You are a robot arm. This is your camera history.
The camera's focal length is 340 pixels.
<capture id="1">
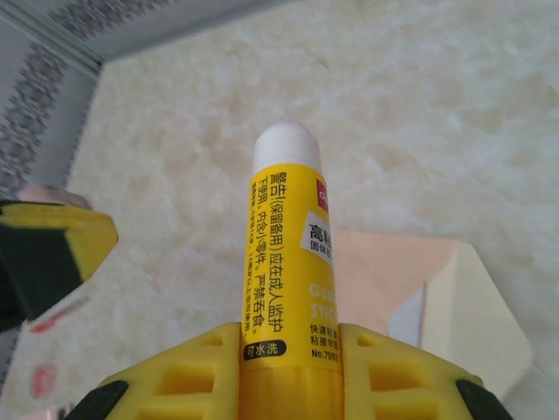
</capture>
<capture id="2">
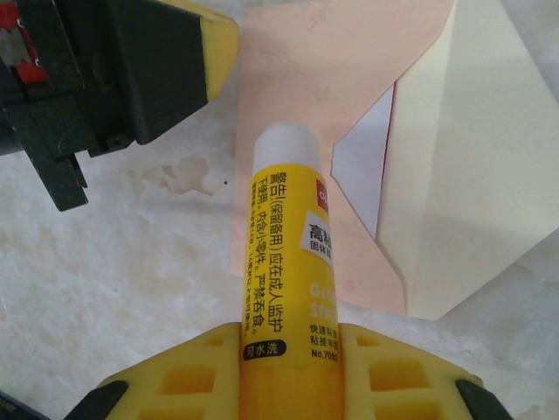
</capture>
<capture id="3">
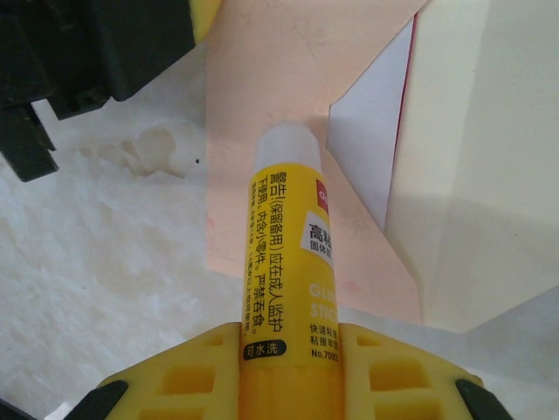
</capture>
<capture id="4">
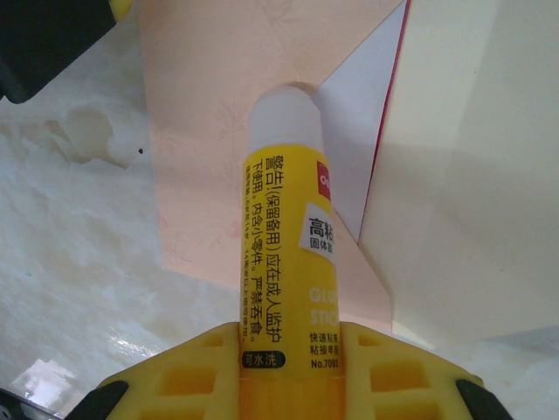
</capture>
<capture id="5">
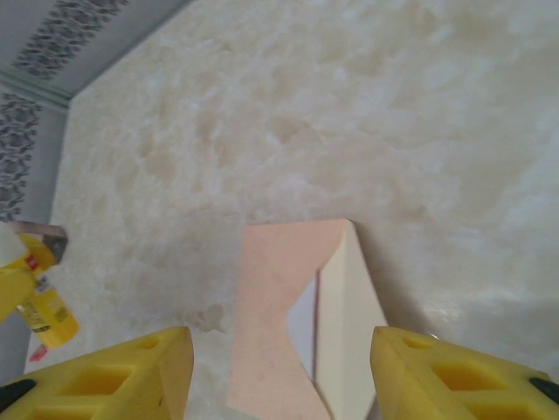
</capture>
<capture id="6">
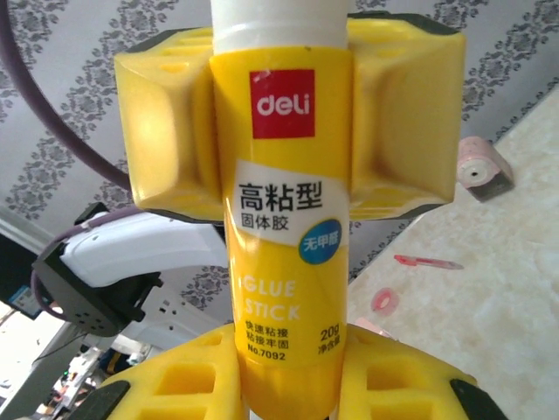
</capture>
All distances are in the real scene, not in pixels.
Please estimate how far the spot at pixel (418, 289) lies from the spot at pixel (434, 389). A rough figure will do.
53cm
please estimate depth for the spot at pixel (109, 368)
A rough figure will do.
295cm
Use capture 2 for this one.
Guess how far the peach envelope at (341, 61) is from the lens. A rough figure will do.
18cm
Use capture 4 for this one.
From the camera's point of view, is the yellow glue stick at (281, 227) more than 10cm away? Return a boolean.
false
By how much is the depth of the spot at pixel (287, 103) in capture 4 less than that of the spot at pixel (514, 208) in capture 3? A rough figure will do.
3cm
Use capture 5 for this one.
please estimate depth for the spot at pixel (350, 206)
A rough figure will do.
27cm
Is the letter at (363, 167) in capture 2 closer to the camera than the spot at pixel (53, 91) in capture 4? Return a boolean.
false
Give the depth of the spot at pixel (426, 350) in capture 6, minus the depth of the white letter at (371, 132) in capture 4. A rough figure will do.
35cm
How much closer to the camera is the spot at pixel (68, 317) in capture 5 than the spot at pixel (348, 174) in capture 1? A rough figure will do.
12cm
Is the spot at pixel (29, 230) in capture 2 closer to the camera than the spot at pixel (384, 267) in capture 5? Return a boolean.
false
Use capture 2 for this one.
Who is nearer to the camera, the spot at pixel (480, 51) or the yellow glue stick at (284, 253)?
the yellow glue stick at (284, 253)
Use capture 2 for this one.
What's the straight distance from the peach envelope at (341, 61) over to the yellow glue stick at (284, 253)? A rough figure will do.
13cm
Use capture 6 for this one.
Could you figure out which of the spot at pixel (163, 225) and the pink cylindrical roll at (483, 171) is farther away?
the pink cylindrical roll at (483, 171)
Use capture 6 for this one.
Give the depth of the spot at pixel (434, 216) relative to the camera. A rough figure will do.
62cm
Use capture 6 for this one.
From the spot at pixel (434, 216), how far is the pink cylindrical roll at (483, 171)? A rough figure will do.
14cm
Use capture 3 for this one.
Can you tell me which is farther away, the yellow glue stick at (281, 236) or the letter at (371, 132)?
the letter
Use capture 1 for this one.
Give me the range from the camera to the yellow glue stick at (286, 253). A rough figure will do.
8cm
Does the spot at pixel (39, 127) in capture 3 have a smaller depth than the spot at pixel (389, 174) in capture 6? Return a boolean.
false
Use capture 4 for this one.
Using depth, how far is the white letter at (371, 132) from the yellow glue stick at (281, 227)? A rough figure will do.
5cm
